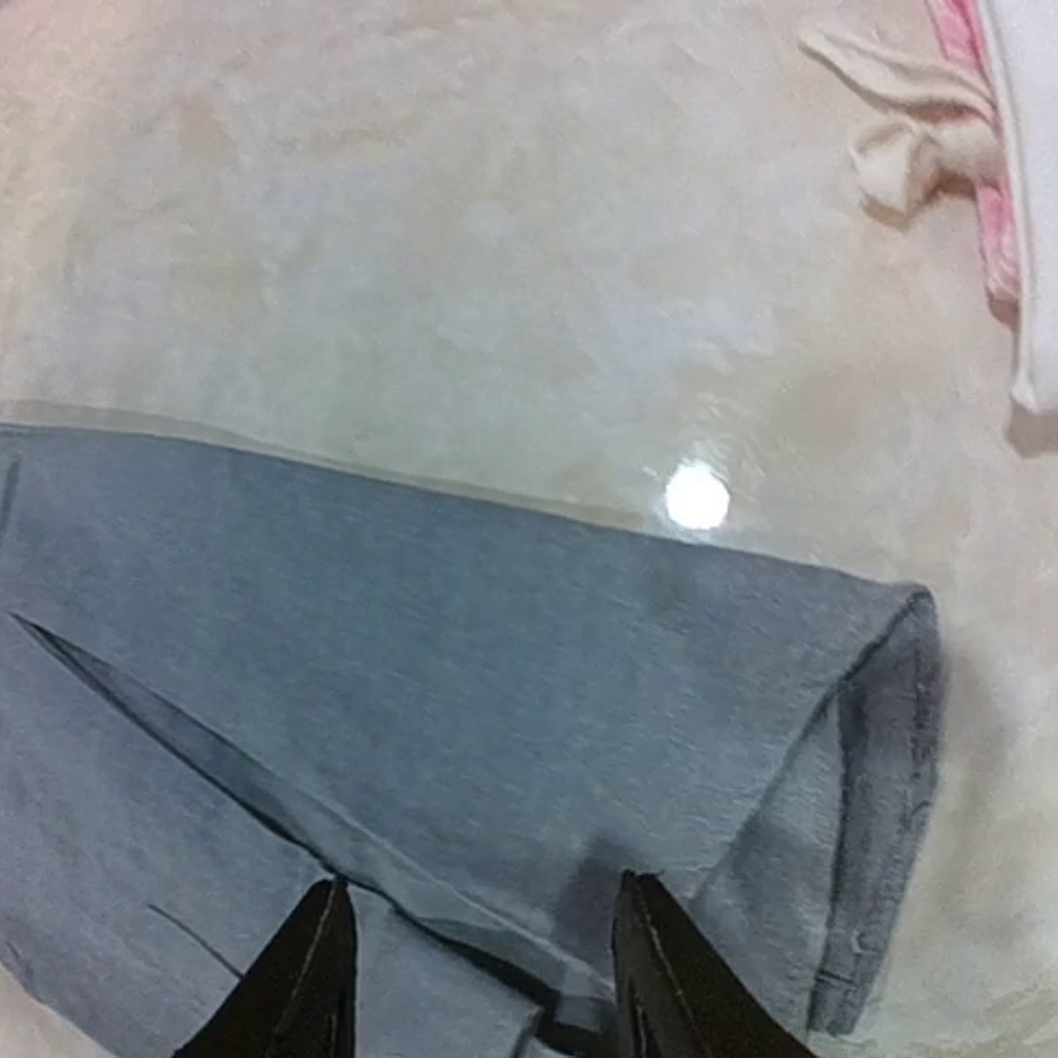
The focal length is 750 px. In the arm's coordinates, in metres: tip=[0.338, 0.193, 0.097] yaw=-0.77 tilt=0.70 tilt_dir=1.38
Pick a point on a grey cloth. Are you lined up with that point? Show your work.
Grey cloth: pixel (131, 684)
Where the gripper would land if lowered vertically: (633, 785)
Gap right in the picture ~ -0.163 m
Gap up in the picture ~ 0.022 m
Picture right, in the arm's axes = (cos(yaw), sin(yaw)) = (cos(-0.77), sin(-0.77)) = (0.718, -0.696)
Picture up, in the arm's axes = (-sin(yaw), cos(yaw)) = (0.696, 0.718)
Move = gap right * picture right + gap up * picture up = -0.163 * (0.718, -0.696) + 0.022 * (0.696, 0.718) = (-0.102, 0.129) m
New position = tip + move = (0.338, 0.193) + (-0.102, 0.129) = (0.236, 0.322) m
Distance to move = sqrt((-0.102)**2 + 0.129**2) = 0.164 m
Lined up (within 0.02 m)? 0.164 >= 0.02, so no
